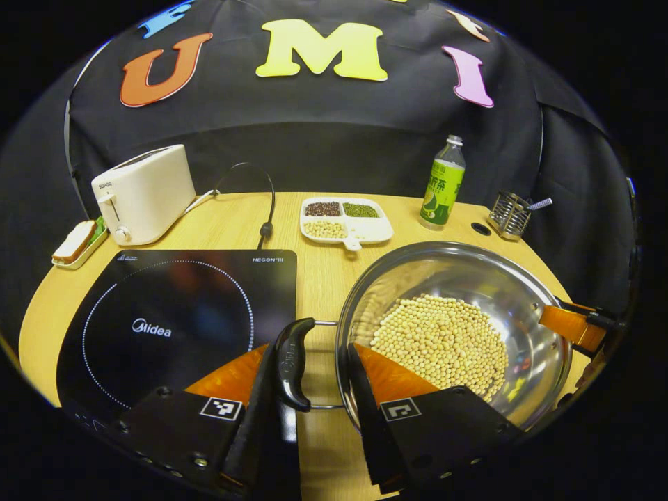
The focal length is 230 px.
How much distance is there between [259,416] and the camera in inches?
2.64

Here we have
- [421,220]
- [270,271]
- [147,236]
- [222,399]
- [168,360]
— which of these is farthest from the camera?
[421,220]

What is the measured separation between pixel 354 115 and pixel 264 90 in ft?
0.784

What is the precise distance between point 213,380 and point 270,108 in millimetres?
591

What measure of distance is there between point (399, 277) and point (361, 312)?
0.207 feet

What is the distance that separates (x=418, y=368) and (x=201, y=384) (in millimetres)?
177

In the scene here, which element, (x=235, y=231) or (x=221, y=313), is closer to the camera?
(x=221, y=313)

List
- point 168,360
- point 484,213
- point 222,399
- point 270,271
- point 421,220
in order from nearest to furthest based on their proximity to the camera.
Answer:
1. point 222,399
2. point 168,360
3. point 270,271
4. point 421,220
5. point 484,213

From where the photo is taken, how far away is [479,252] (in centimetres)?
22.4

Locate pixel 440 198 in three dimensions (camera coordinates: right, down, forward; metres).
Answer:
(0.183, -0.100, 0.339)

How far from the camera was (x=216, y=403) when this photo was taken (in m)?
0.060

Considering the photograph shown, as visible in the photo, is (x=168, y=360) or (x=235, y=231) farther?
(x=235, y=231)

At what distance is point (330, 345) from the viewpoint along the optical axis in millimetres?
189

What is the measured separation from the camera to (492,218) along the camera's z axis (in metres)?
0.406

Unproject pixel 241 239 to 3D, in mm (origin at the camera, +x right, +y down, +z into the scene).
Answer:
(-138, -19, 313)

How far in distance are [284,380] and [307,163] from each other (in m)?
0.554

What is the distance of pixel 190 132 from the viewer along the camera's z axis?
1.345ft

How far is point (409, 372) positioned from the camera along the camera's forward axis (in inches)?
4.00

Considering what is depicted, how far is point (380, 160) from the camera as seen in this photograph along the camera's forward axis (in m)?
0.564

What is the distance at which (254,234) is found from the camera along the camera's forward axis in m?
0.325

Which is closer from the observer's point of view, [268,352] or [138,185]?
[268,352]

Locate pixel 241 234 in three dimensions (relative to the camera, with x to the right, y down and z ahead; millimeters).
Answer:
(-143, -30, 326)

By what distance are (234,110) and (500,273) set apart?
644mm
